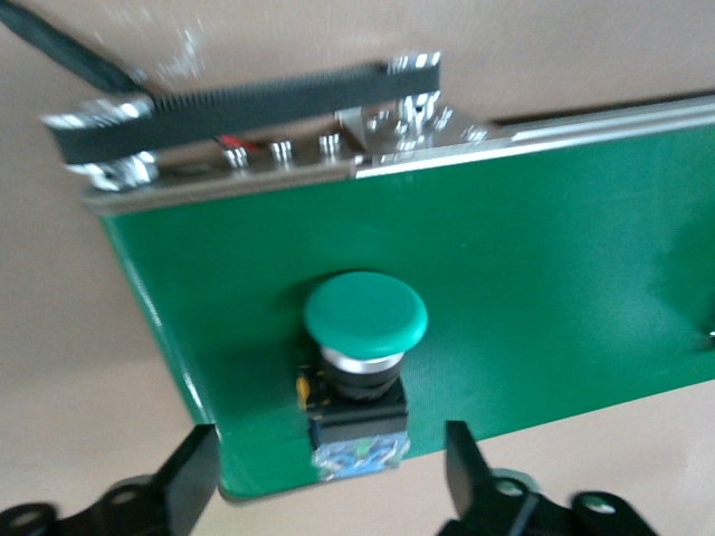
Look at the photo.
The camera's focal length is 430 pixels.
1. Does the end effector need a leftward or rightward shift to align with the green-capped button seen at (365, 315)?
right
